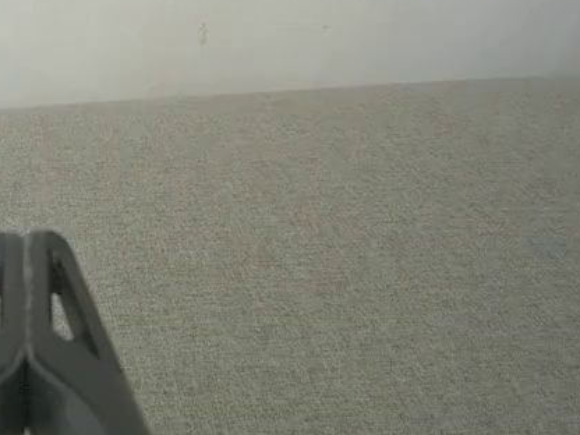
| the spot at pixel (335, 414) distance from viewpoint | 27.7 cm |
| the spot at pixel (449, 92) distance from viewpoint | 52.2 cm |
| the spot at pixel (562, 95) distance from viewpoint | 54.1 cm |
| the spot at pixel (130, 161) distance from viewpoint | 39.3 cm |
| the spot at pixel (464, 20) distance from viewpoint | 67.9 cm |
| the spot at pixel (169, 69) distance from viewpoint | 61.5 cm |
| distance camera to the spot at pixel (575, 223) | 40.0 cm |
